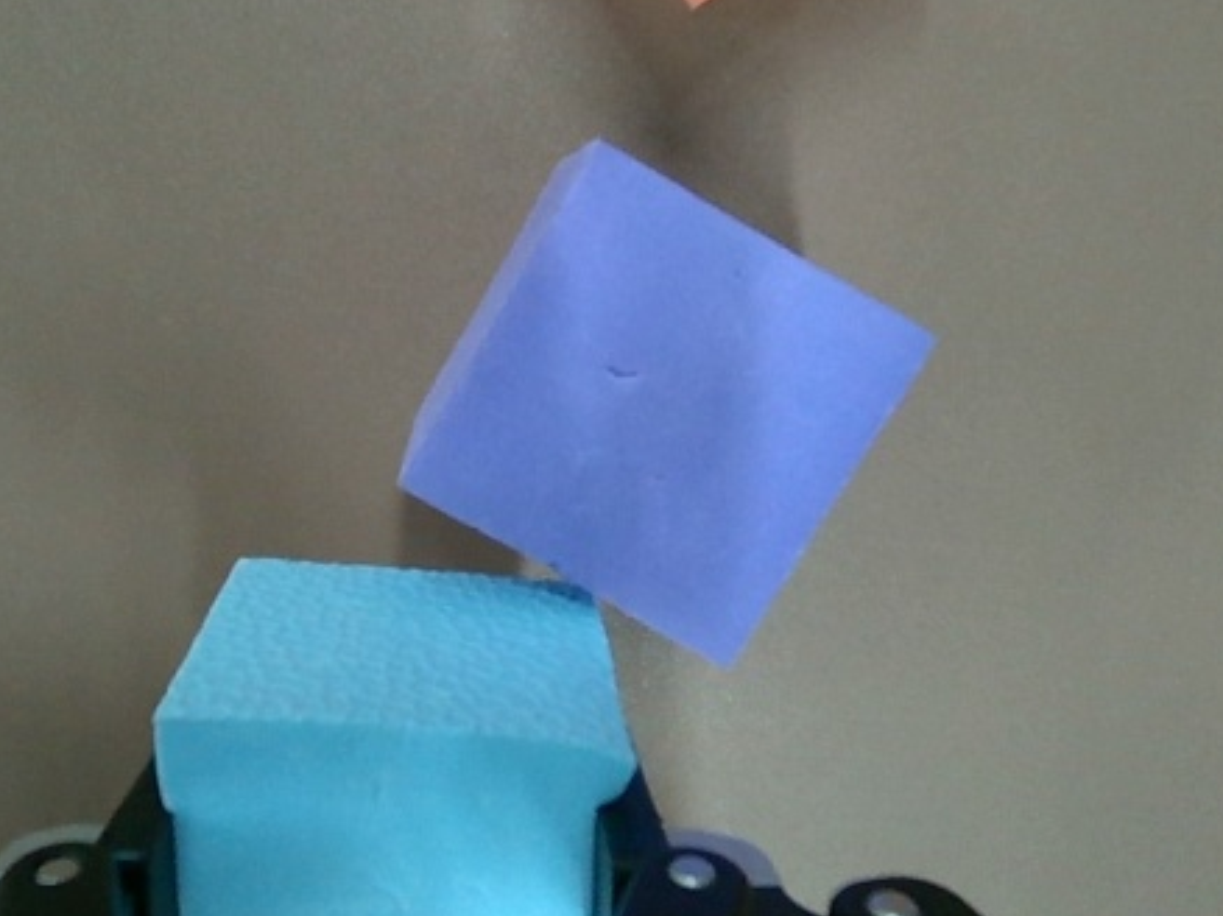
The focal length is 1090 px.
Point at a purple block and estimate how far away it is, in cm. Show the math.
Position in the image: (660, 395)
Opposite edges: (562, 571), (759, 233)
Size in pixels = sqrt((759 - 562)**2 + (571 - 233)**2) = 391 px
Actual size ~ 5.9 cm
Distance from the camera = focal length * actual size / size in pixels = 1090 * 5.9 / 391 = 16.4 cm
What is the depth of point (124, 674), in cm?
23.3
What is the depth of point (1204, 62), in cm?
21.2
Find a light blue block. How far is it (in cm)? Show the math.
Position in the image: (392, 749)
Opposite edges: (174, 811), (593, 821)
Size in pixels = sqrt((593 - 174)**2 + (821 - 811)**2) = 419 px
Actual size ~ 5.1 cm
Distance from the camera = focal length * actual size / size in pixels = 1090 * 5.1 / 419 = 13.3 cm
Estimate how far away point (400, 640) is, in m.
0.152
